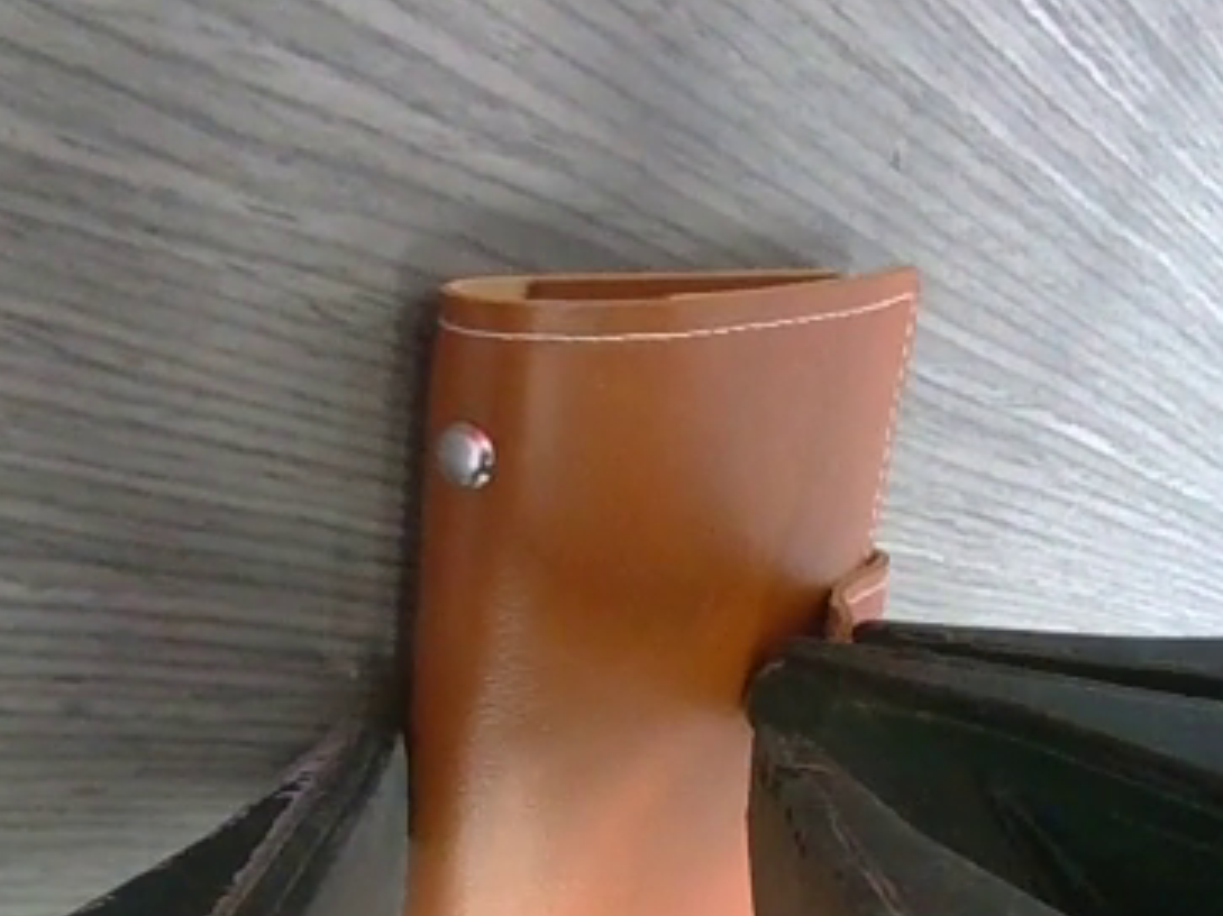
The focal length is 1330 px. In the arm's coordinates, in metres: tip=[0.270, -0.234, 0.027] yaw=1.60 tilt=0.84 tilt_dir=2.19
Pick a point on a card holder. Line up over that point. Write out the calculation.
Card holder: pixel (645, 624)
Going straight down, the gripper lands at: (546, 746)
Offset right in the picture ≈ 0.014 m
Offset up in the picture ≈ 0.011 m
Picture right, in the arm's axes = (cos(yaw), sin(yaw)) = (cos(1.60), sin(1.60)) = (-0.029, 1.000)
Picture up, in the arm's axes = (-sin(yaw), cos(yaw)) = (-1.000, -0.029)
Move = offset right * picture right + offset up * picture up = 0.014 * (-0.029, 1.000) + 0.011 * (-1.000, -0.029) = (-0.011, 0.014) m
Target = tip + move = (0.270, -0.234) + (-0.011, 0.014) = (0.259, -0.220) m
Distance to move = sqrt((-0.011)^2 + 0.014^2) = 0.018 m
Already lined up (within 0.02 m)? 0.018 < 0.02, so yes
